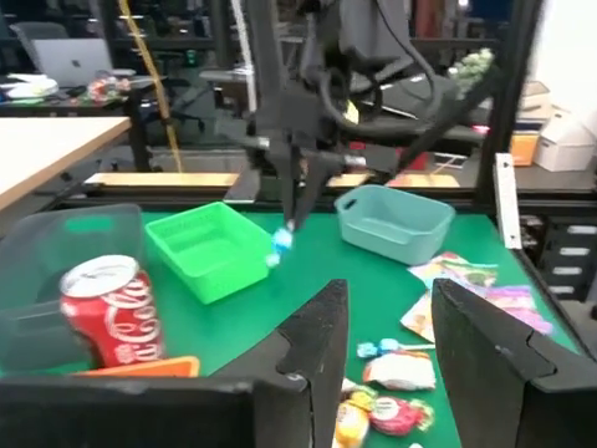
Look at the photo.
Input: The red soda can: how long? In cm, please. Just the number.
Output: 9
